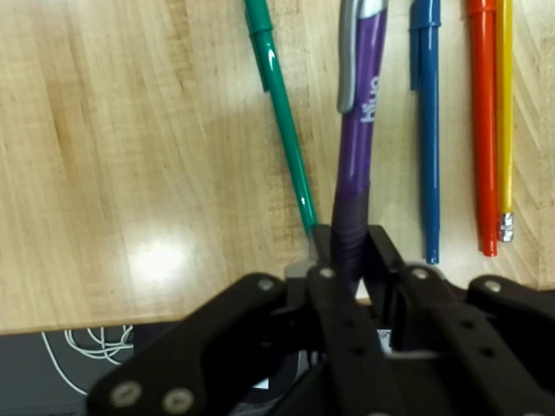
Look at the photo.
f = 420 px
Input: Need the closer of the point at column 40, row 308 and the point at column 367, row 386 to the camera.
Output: It's the point at column 367, row 386.
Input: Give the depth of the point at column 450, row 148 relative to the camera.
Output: Looks like 21.1 centimetres.
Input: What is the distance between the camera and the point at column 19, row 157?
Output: About 21.9 centimetres from the camera.
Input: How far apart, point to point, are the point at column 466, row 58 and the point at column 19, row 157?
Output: Best guess: 22.8 centimetres.
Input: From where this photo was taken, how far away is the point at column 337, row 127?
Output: It's roughly 21.1 centimetres from the lens.
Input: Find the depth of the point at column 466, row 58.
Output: Close to 20.2 centimetres.
